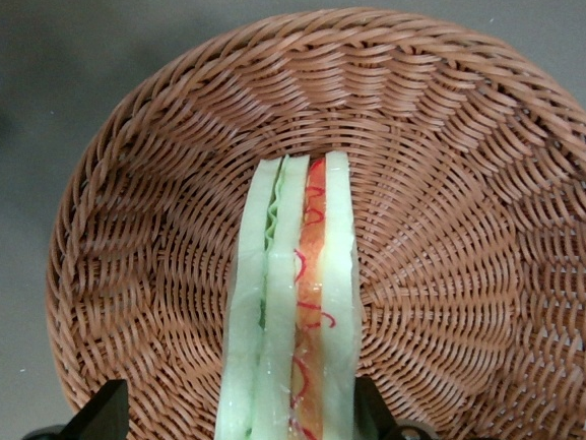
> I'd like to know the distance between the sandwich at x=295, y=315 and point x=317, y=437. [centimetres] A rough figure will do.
4
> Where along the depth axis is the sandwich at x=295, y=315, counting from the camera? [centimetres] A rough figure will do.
15
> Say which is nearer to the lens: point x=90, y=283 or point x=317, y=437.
point x=317, y=437
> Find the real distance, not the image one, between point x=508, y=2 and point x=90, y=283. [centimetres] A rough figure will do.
27
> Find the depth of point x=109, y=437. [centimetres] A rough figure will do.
13
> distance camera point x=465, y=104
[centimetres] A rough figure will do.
19
